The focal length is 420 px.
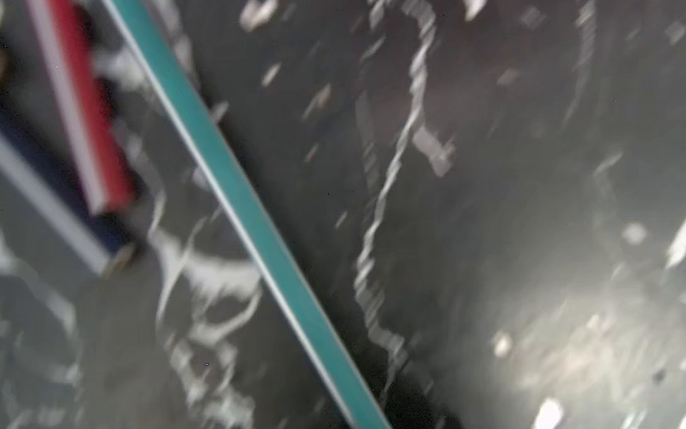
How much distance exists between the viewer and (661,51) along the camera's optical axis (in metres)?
0.081

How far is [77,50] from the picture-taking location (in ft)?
0.315

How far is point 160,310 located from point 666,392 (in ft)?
0.376

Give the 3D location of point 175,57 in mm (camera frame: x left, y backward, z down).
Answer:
(34, -95, -30)

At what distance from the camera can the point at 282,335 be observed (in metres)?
0.096

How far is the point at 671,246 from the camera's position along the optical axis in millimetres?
83

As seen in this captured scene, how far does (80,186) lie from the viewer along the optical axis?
0.098 metres

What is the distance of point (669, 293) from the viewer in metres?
0.084

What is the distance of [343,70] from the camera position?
0.296 feet

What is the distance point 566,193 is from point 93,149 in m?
0.098

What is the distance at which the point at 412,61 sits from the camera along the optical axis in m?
0.088

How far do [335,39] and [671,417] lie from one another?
0.356 feet

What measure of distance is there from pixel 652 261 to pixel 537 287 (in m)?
0.026

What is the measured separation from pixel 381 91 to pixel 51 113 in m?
0.069

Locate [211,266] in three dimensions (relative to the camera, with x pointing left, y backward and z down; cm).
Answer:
(2.7, -9.6, 1.1)

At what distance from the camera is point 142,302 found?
9.9 centimetres

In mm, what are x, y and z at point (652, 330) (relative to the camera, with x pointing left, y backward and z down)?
(-69, -85, 24)
